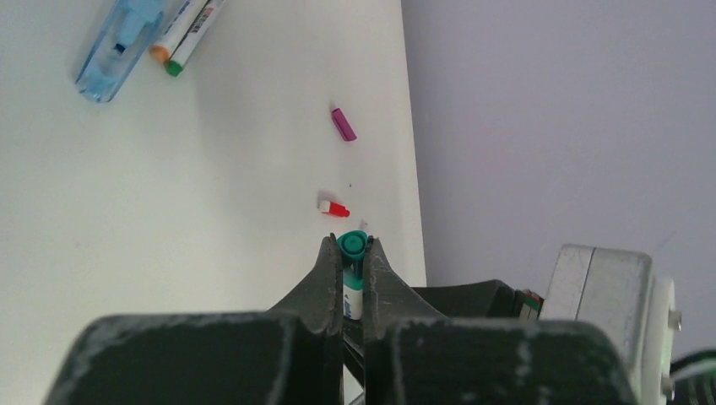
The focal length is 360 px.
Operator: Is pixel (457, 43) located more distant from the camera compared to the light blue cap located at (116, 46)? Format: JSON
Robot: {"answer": true}
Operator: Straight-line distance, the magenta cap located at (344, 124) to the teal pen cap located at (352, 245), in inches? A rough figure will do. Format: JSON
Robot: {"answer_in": 12}
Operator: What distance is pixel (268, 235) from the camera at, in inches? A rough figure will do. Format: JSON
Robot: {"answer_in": 13}
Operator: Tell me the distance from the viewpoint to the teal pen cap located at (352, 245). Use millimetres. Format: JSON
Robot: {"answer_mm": 131}
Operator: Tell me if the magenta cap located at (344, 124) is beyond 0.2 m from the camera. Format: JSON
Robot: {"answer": true}
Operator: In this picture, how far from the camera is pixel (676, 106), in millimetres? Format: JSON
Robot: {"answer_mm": 423}
